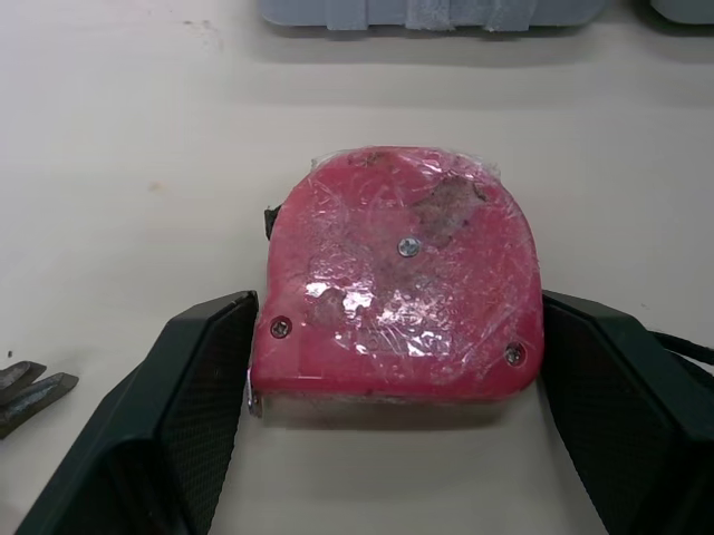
The red tape measure at 401,291 lies at roughly 8 cm from the camera.
Judging by eye, point 249,17 is 15 cm from the camera.
Of point 493,323 and point 147,485, the camera is closer to point 147,485.
Looking through the camera, point 509,301 is about 8 cm away.
